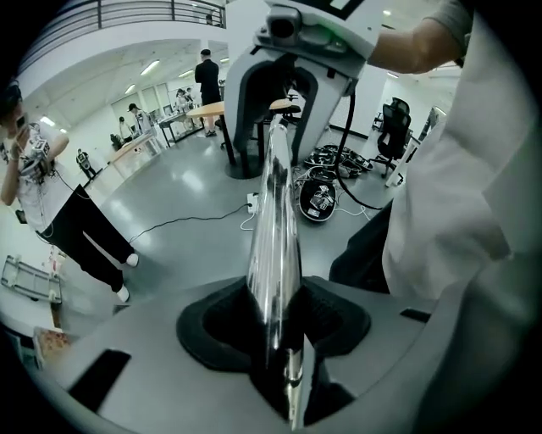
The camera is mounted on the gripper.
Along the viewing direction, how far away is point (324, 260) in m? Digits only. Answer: 0.87
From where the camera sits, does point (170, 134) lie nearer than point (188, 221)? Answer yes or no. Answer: No.
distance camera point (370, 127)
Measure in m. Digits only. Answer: 2.34
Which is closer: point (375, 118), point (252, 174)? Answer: point (252, 174)
